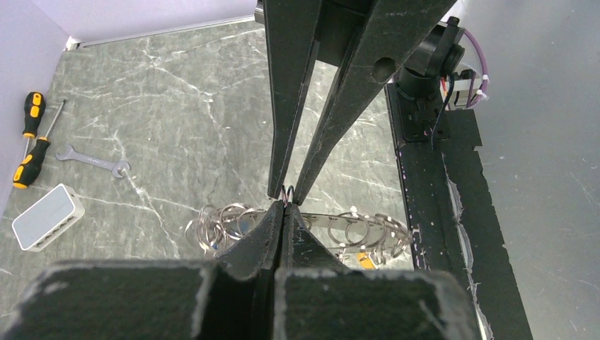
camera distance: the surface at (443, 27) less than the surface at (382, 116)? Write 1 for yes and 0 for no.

1

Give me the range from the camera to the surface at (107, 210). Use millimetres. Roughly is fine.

520mm

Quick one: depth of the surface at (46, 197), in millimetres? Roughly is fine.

526mm

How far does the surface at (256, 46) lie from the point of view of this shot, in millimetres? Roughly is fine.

613mm

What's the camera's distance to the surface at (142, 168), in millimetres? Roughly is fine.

543mm

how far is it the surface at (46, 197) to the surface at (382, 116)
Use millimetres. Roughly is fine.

595mm

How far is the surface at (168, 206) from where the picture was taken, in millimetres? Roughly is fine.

506mm

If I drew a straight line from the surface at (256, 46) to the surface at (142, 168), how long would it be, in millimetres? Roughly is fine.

321mm

